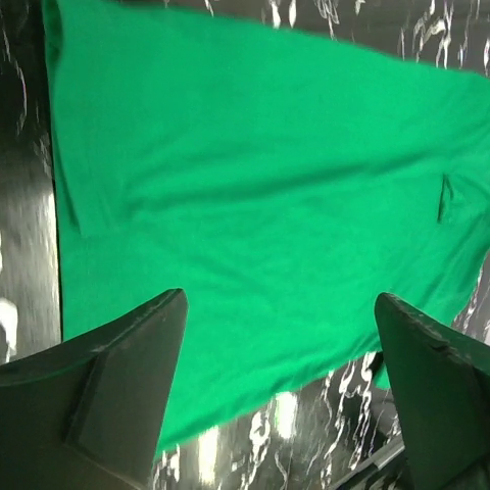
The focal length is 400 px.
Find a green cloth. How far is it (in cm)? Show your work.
Pixel: (287, 176)
Edges: (221, 422), (299, 33)
Apparent size = √((299 - 221)² + (422 - 33)²) = 397 px
Actual size ≈ 32.1 cm
Depth = focal length × actual size / apparent size = 400 × 32.1 / 397 = 32.3 cm
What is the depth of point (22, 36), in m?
0.181
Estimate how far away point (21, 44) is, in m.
0.182
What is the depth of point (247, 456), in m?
0.398
